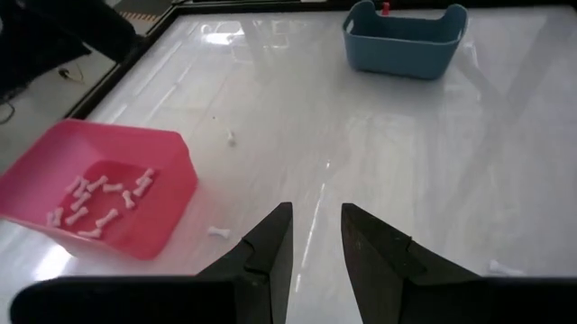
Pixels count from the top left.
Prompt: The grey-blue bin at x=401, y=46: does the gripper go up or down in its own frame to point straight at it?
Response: up

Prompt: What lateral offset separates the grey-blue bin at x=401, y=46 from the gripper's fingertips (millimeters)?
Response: right: 127 mm

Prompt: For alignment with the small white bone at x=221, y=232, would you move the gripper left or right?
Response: left

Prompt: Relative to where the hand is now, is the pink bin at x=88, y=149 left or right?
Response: left

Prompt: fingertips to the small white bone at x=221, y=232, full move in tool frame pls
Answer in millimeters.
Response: left: 83 mm, then down: 114 mm, then forward: 163 mm

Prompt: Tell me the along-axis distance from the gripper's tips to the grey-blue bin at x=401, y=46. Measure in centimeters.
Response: 29.7 cm

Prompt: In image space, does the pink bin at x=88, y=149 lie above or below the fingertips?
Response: above

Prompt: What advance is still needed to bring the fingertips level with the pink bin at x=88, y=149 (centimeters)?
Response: 26.1 cm

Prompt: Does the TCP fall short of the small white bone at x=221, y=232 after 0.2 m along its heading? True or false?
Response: false

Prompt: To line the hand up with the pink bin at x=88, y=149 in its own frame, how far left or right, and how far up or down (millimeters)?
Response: left: 273 mm, then down: 54 mm

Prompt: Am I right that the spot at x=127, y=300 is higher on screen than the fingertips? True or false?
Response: false

